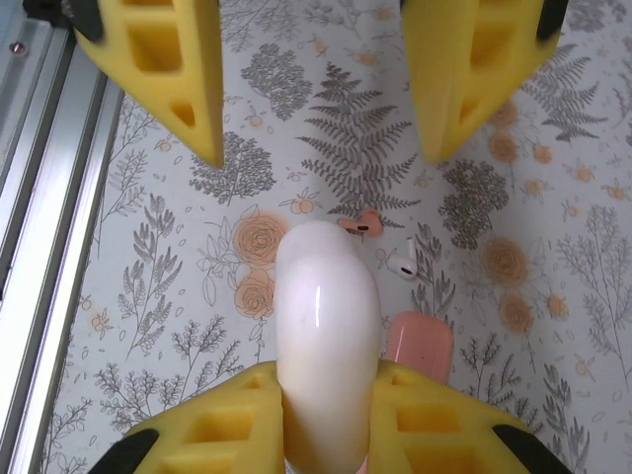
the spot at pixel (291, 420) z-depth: 6.9 centimeters
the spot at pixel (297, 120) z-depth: 31.5 centimeters
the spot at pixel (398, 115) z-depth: 33.4 centimeters
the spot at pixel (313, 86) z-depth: 32.7 centimeters
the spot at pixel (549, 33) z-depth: 9.0 centimeters
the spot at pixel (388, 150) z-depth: 32.1 centimeters
